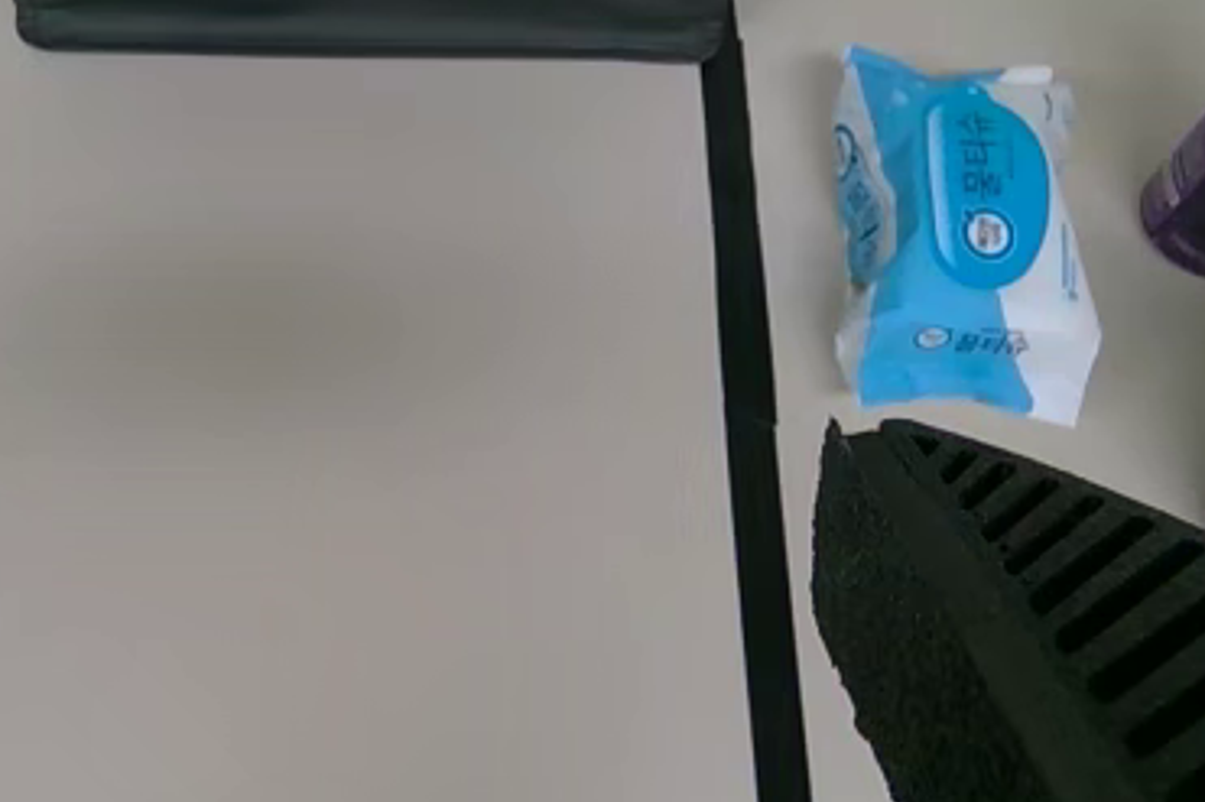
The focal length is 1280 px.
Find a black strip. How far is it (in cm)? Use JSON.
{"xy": [751, 323], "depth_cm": 49.2}
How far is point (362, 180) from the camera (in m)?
0.516
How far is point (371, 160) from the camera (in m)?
0.520
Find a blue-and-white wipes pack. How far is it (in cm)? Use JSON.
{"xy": [969, 306], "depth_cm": 44.0}
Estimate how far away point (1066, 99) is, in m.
0.500
